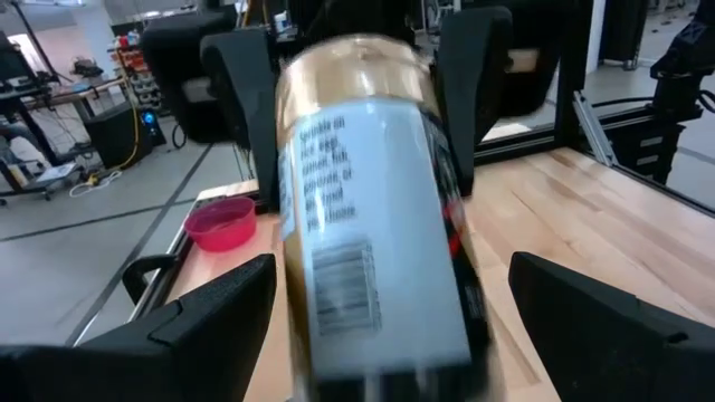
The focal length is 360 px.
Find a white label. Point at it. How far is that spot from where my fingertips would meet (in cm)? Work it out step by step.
Where the fingertips would meet: at (394, 267), depth ≈ 11.0 cm
White label: at (385, 318), depth ≈ 8.2 cm
Ahead = object depth − fingertip depth = 8.2 − 11.0 = -2.8 cm
Right of the fingertips ≈ -0.4 cm
Down from the fingertips ≈ 0.7 cm
Straight-line distance = √(ahead² + right² + down²) = √((-2.8)² + (-0.4)² + 0.7²) = 2.9 cm
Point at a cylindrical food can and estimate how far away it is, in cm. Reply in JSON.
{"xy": [391, 340], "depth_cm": 8.0}
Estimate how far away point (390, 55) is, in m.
0.109
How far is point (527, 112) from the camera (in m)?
0.183
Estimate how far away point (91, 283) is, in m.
2.055
